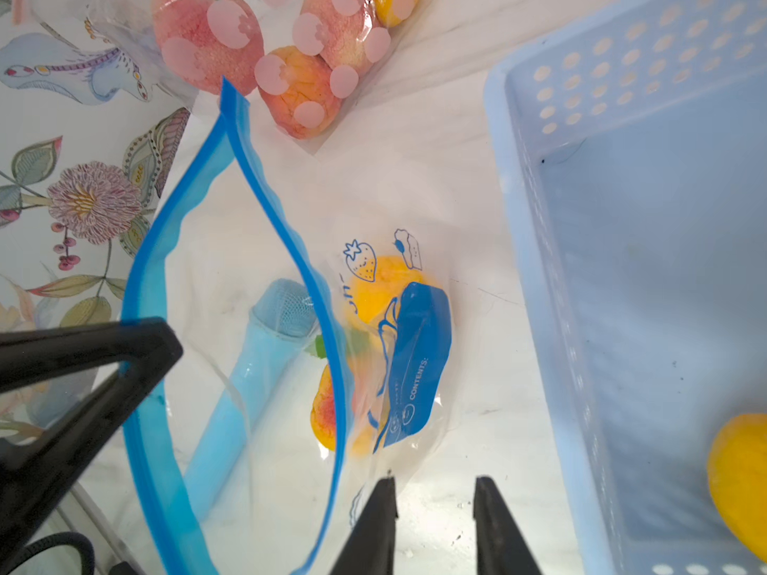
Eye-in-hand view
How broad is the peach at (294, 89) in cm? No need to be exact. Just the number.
6
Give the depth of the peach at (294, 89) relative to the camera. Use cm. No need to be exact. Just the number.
27
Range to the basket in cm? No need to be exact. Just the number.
20
